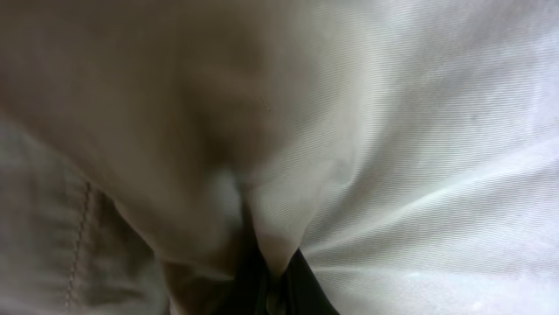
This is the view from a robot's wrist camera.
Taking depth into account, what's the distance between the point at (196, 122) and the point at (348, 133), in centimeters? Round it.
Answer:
A straight line from the point at (196, 122) to the point at (348, 133) would be 5 cm long.
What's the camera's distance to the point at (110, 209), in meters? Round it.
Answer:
The camera sees the point at (110, 209) at a depth of 0.10 m.
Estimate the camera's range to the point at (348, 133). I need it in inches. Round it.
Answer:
Seen from the camera, the point at (348, 133) lies at a depth of 4 in.
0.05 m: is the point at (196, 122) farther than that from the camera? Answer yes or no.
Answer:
yes
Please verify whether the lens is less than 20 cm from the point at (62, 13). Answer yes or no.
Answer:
yes
